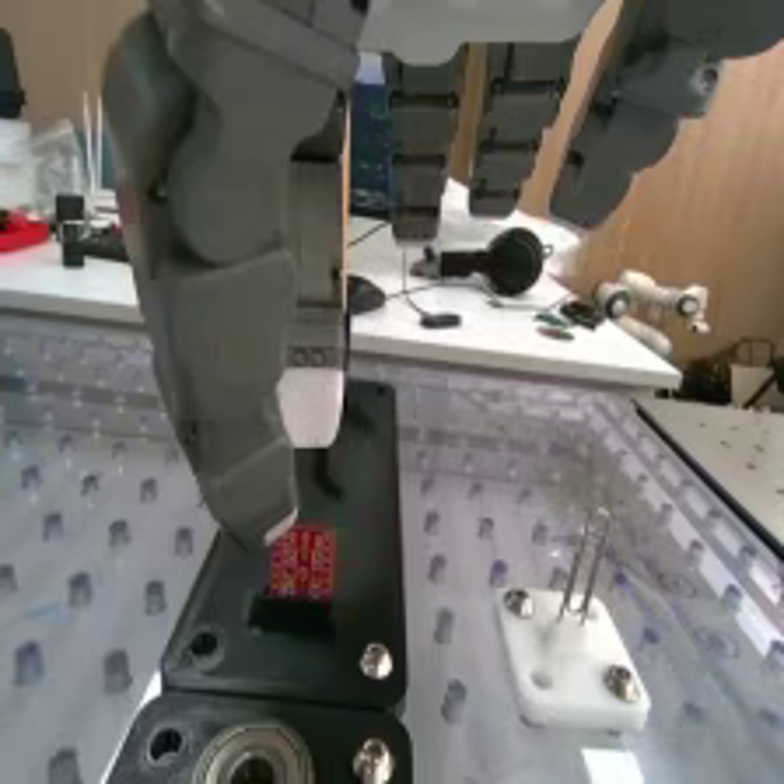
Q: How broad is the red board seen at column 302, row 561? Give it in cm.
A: 1.8cm
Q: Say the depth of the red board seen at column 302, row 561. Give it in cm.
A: 14.4cm
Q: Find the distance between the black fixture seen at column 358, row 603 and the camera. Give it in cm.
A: 15.3cm
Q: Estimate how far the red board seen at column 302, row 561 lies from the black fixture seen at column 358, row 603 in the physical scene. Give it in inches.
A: 0.9in
